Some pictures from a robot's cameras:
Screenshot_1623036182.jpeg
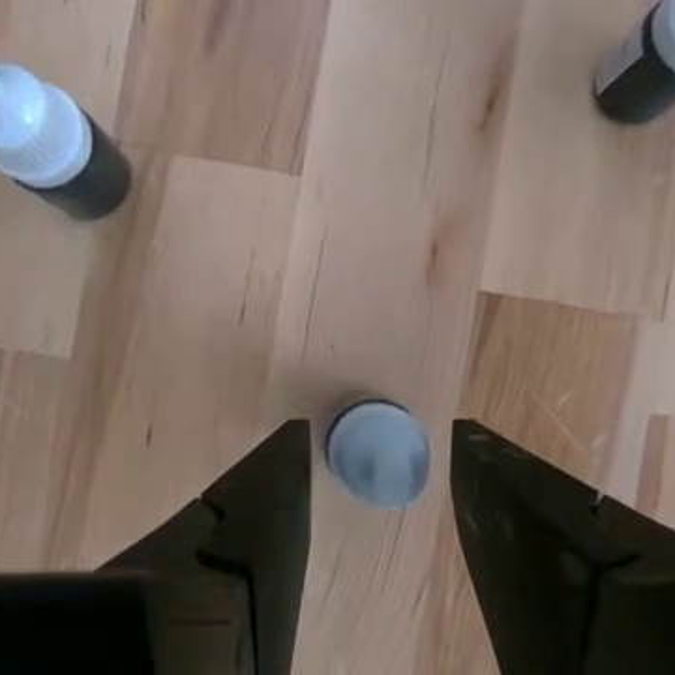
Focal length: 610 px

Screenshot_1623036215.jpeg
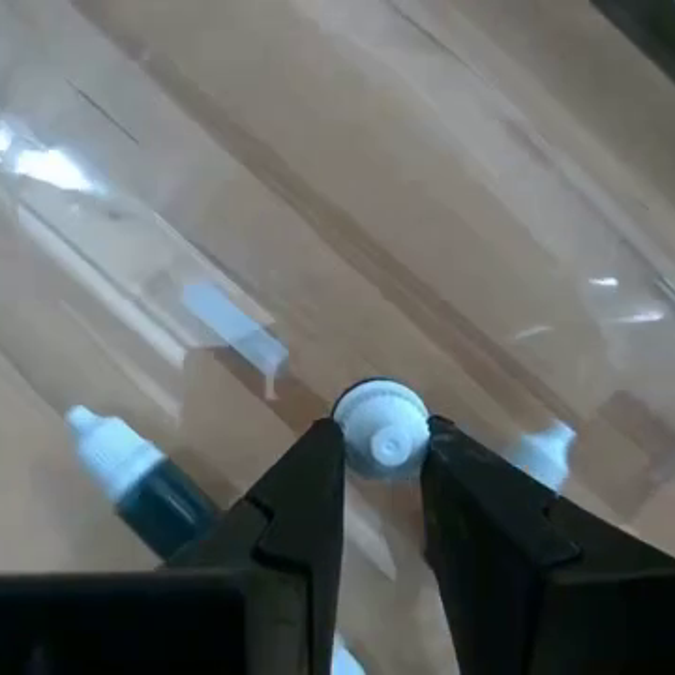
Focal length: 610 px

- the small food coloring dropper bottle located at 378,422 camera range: 10 cm
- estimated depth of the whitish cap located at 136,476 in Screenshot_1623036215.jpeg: 15 cm
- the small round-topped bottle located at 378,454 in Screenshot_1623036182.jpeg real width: 2 cm
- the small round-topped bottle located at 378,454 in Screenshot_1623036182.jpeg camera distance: 10 cm
